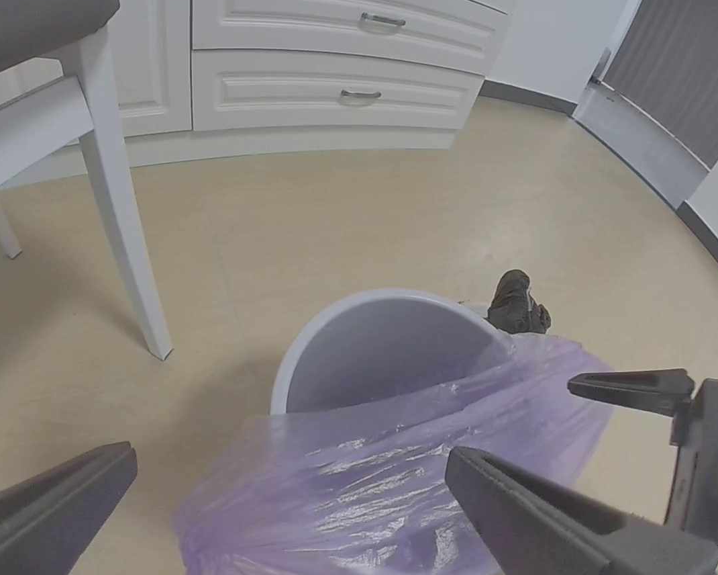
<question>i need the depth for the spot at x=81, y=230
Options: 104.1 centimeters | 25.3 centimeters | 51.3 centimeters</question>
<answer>51.3 centimeters</answer>
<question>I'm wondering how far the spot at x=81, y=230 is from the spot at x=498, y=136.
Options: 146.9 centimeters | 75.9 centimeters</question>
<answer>146.9 centimeters</answer>
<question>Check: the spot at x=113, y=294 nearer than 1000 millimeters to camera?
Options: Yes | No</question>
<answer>Yes</answer>
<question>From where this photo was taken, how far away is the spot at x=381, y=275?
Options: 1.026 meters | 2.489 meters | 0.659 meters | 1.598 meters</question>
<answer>0.659 meters</answer>
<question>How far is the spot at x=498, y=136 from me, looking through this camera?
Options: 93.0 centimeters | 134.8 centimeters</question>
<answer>134.8 centimeters</answer>
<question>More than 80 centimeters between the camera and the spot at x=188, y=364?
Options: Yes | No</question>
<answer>No</answer>
